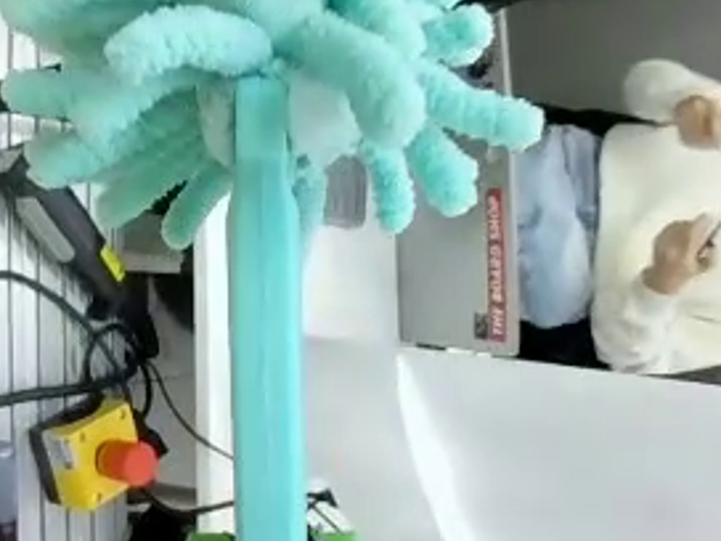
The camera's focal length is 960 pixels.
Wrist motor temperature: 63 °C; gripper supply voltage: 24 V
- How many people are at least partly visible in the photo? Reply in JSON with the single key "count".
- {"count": 1}
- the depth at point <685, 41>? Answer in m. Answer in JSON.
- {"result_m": 2.33}
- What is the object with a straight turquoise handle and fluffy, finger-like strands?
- A duster
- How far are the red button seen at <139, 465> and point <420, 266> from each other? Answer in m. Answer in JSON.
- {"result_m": 0.40}
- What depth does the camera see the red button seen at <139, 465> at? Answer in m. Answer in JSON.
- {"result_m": 0.78}
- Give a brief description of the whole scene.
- A fluffy turquoise duster fills much of the view, with its handle running down to the bottom edge. Behind it are white and grey surfaces, with cables and a yellow control box on the left. On the right, a person in a cream top is partly visible, and the view appears turned on its side.
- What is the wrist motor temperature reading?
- 63 °C
